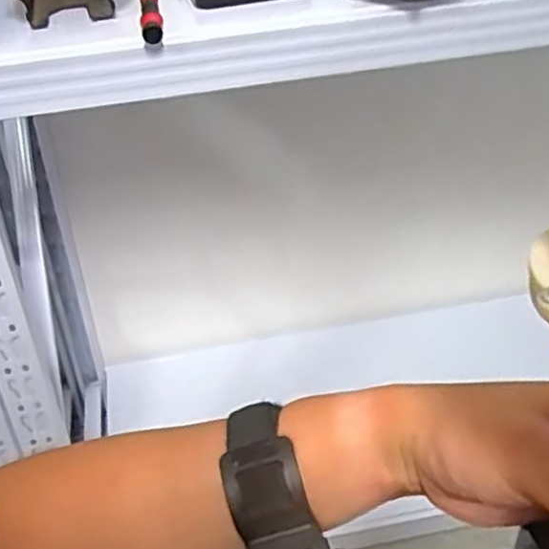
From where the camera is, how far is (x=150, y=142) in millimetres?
1089

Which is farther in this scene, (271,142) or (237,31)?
(271,142)

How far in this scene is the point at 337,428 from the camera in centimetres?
32.9

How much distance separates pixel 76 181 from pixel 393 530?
2.433 feet

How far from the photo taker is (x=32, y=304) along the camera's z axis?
2.981 feet

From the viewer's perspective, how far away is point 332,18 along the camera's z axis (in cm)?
56.1

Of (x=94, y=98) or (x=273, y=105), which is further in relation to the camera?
(x=273, y=105)

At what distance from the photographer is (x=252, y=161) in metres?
1.139

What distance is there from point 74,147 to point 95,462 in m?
0.817

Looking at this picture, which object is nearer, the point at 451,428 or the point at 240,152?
the point at 451,428

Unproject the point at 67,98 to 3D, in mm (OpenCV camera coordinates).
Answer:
(-174, -147, 538)

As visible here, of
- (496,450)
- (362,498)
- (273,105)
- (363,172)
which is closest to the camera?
(496,450)

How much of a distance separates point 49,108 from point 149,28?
113 millimetres

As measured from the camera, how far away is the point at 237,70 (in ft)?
1.834

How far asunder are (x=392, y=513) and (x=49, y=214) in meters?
0.694

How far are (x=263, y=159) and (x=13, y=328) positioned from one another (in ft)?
1.888

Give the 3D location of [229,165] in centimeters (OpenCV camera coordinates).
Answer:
(-8.0, -19.0, 114.4)

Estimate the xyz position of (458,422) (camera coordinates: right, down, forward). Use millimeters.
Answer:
(74, 59, 297)

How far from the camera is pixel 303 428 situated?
1.099 ft

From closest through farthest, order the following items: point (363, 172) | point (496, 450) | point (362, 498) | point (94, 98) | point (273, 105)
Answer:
point (496, 450) → point (362, 498) → point (94, 98) → point (273, 105) → point (363, 172)

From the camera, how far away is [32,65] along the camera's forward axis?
1.696ft

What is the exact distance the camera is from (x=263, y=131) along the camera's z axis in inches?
43.04

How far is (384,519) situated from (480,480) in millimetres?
835
